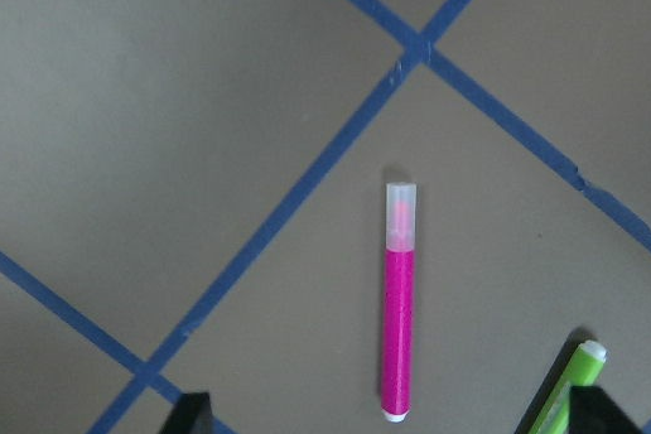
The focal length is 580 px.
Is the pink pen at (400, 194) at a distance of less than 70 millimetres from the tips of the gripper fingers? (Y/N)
N.
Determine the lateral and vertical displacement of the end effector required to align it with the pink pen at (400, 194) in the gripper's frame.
Right by 18 millimetres; up by 43 millimetres.
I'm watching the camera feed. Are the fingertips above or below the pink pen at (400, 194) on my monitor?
Below.
